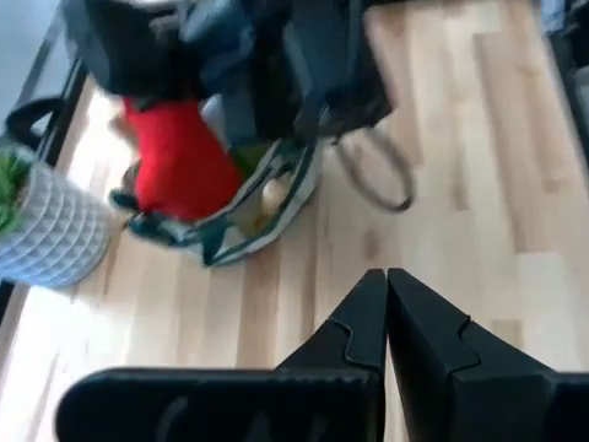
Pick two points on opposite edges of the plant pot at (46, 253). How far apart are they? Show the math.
Real size ≈ 12.1 cm
Edges: (19, 280), (81, 190)
Size in pixels = √((81 − 19)² + (280 − 190)²) = 109 px
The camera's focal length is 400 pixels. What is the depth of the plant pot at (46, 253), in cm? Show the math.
Distance = focal length × real size / size in pixels = 400 × 12.1 / 109 = 44.4 cm
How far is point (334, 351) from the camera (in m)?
0.06
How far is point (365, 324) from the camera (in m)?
0.07
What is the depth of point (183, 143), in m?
0.31
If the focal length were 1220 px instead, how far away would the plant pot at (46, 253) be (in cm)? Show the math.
Distance = focal length × real size / size in pixels = 1220 × 12.1 / 109 = 135.4 cm
